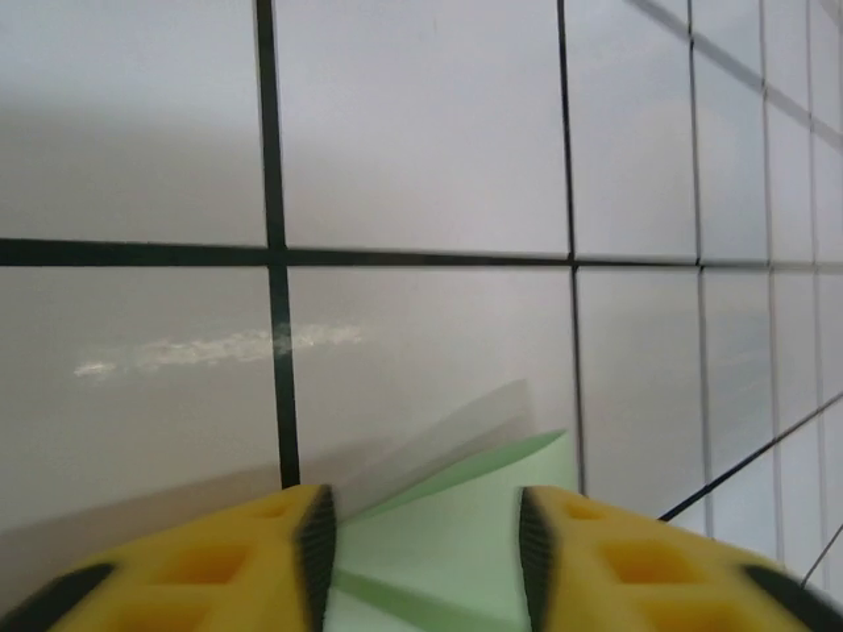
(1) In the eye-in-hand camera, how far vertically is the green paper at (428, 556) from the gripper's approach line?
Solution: Down: 1.3 inches
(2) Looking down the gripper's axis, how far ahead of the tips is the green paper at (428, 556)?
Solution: Approx. 0.7 inches
